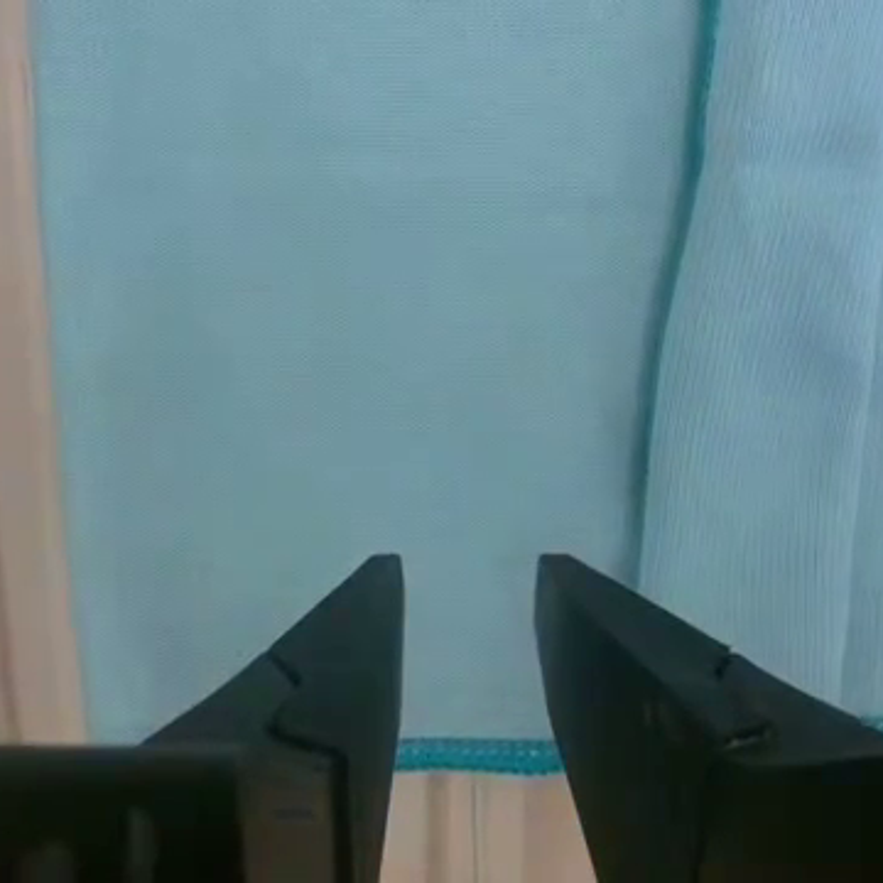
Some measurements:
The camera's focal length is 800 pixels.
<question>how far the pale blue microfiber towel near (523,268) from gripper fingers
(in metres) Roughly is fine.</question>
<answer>approximately 0.06 m</answer>
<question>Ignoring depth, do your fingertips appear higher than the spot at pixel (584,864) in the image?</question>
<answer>yes</answer>
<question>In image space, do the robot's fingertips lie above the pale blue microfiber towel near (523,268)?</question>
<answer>no</answer>
